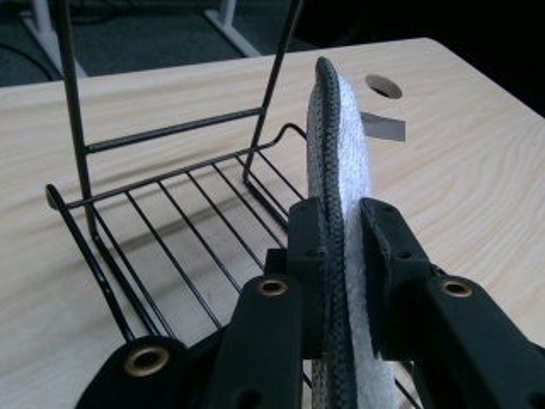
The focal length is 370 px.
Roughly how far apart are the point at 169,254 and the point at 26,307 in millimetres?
67

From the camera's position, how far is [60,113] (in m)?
0.268

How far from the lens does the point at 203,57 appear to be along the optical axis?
165.8 centimetres

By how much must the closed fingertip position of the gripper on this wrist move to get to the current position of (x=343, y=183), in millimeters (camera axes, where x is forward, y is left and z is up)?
(-1, 0, 13)

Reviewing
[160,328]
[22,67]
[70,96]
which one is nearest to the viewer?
[70,96]

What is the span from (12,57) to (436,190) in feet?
4.954

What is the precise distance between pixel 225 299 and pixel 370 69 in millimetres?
360

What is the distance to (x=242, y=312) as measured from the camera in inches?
2.57

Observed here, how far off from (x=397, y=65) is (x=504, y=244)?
286 mm

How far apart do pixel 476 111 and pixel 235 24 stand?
1.707 metres

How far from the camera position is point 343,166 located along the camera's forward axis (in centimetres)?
11.5

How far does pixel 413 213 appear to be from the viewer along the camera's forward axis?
29.8cm

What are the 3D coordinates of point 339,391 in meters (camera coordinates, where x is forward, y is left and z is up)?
(0.079, -0.015, -0.041)

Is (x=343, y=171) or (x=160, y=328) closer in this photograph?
(x=343, y=171)

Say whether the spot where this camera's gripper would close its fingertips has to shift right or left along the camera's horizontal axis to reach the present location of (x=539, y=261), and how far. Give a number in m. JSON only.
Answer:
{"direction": "right", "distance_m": 0.215}

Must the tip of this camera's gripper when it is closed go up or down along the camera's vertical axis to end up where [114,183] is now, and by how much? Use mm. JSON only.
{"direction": "up", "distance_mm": 20}

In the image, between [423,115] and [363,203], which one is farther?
[423,115]

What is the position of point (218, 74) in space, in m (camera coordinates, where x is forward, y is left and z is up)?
(0.352, 0.049, 0.122)

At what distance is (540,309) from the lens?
26.8 centimetres

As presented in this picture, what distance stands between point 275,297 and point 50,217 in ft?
0.627

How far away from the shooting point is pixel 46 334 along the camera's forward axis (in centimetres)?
17.7

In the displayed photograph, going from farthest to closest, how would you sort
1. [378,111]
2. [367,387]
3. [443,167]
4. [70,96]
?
[378,111] > [443,167] > [70,96] > [367,387]

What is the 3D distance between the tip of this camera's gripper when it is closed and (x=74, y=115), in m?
0.117

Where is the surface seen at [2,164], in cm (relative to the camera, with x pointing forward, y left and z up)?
(23.0, 15.7, 2.3)

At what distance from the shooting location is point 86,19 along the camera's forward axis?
5.207ft

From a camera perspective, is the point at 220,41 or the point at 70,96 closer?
the point at 70,96

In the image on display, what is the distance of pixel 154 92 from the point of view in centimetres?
30.9
